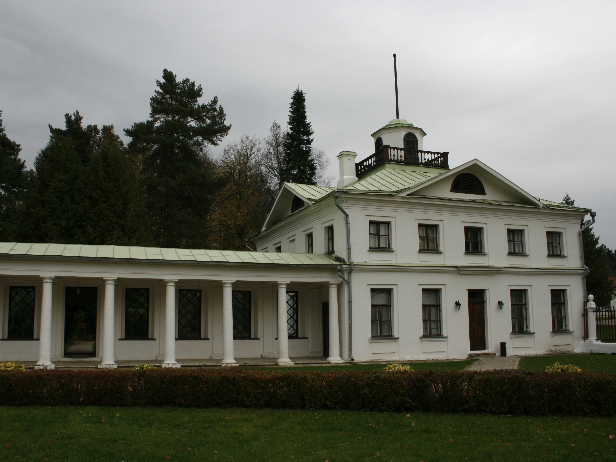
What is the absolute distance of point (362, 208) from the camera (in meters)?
19.2

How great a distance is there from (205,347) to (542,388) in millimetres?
12028

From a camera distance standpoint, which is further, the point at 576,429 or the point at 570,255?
the point at 570,255

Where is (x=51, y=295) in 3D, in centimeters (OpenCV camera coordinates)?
(-768, 193, 1561)

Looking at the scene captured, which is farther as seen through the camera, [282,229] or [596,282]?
[596,282]

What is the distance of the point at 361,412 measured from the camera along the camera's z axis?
9.89 m

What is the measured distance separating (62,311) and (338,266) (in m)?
9.40

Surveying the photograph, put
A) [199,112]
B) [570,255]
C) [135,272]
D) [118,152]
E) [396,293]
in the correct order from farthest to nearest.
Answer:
[199,112], [118,152], [570,255], [396,293], [135,272]

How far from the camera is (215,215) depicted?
3351 cm

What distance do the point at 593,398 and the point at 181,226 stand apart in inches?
1046

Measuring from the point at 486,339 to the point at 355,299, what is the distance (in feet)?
19.3

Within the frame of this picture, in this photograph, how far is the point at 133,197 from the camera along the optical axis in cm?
2793

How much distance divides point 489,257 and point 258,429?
14997 millimetres

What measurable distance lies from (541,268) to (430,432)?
603 inches

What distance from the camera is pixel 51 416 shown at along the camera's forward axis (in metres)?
9.02

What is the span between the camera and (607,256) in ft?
261

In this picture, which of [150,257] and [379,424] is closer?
[379,424]

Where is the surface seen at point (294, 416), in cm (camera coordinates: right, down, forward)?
(-26, 336, 954)

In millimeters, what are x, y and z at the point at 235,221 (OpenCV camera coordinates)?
(-4649, -630, 33378)

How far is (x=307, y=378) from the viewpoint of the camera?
10354 millimetres

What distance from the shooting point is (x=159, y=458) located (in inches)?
278

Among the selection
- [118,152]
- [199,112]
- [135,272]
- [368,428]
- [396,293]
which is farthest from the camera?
[199,112]

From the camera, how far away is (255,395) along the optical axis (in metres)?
10.2
